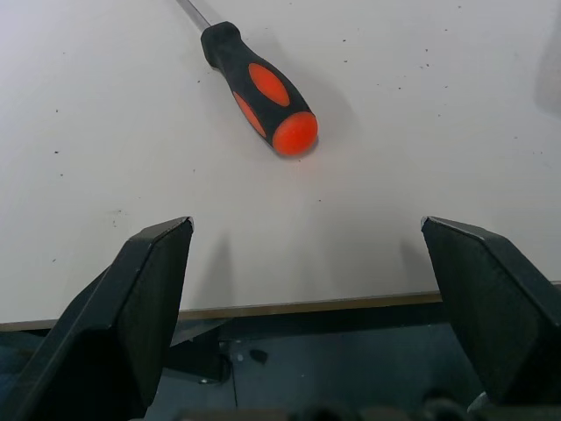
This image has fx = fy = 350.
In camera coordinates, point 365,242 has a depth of 13.5 cm.
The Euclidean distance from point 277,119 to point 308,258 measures 6.3 cm.
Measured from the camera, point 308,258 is 13.4 cm away.
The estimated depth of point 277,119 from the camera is 15.3 cm.
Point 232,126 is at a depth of 16.6 cm.
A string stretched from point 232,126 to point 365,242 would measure 8.3 cm.
